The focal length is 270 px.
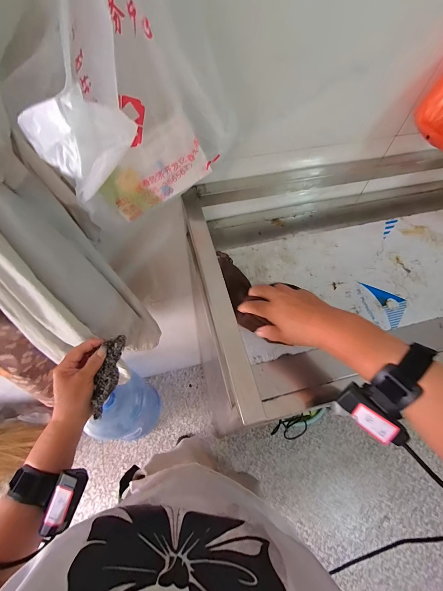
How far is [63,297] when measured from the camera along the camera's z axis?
0.407m

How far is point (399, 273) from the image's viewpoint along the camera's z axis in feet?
1.540

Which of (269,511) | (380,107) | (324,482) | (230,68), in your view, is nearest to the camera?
(230,68)

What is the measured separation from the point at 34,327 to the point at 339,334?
0.474 metres

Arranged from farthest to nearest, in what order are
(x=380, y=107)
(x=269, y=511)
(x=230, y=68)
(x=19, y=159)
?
(x=269, y=511) → (x=380, y=107) → (x=230, y=68) → (x=19, y=159)

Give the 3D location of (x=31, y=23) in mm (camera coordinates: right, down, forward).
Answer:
(-160, -229, 228)

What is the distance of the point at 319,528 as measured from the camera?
3.503ft

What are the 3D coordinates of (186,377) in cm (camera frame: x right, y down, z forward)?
(-17.1, 40.8, 134.1)

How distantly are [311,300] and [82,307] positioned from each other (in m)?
0.356

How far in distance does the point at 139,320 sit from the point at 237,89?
1.466 ft

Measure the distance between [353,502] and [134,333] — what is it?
118.2 cm

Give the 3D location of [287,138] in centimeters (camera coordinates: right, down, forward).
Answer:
(9.8, -23.3, 40.1)

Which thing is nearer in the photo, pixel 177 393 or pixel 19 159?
pixel 19 159

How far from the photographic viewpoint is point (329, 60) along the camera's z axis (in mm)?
333

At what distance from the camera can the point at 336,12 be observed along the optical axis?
29.8cm

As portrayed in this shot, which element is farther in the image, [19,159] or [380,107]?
[380,107]

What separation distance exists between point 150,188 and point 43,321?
0.871 ft

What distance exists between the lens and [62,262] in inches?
14.90

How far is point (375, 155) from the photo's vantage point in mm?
477

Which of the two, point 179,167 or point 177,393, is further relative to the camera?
point 177,393

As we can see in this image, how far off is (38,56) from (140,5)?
0.101 metres

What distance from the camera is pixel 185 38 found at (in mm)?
275

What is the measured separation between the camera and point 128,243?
1.709ft
